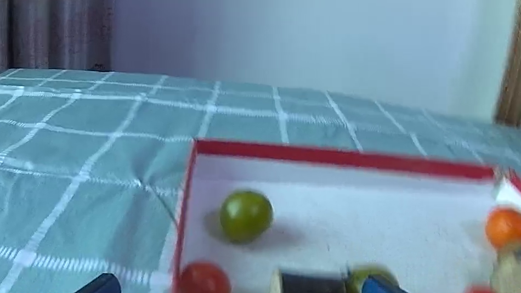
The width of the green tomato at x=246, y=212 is 3.4 centimeters.
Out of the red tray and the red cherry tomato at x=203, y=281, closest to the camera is the red cherry tomato.
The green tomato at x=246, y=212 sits 25.7 centimeters from the camera.
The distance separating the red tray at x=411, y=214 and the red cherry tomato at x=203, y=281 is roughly 20.5 centimeters.
